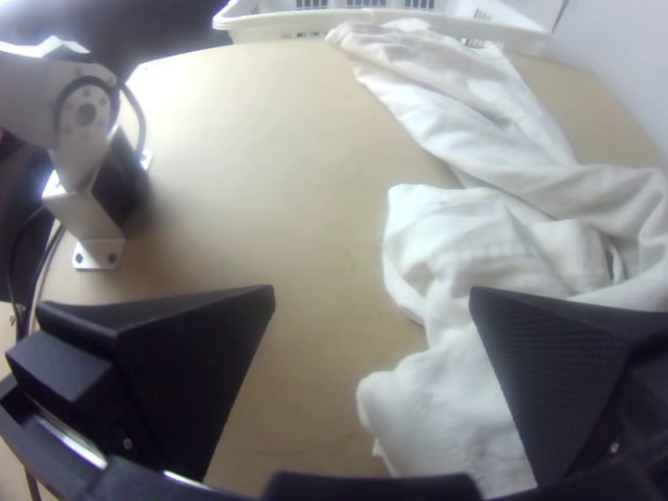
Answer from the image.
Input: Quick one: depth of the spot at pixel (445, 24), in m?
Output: 0.338
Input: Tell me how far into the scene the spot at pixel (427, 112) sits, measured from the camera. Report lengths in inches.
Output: 8.9
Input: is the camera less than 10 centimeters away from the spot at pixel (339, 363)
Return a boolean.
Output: False
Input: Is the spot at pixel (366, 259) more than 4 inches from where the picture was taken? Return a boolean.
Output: True
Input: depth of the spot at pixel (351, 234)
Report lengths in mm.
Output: 209
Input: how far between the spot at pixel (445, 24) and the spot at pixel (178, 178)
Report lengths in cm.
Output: 39.0
